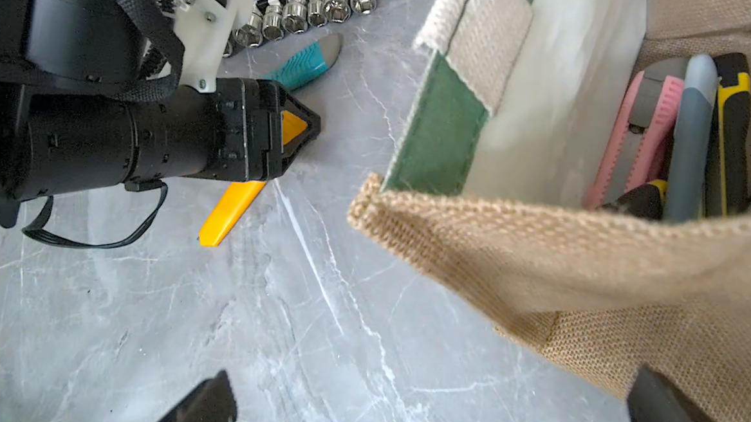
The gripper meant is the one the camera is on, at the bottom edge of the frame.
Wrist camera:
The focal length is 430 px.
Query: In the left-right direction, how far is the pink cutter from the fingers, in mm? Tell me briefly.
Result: My estimate is 137mm right.
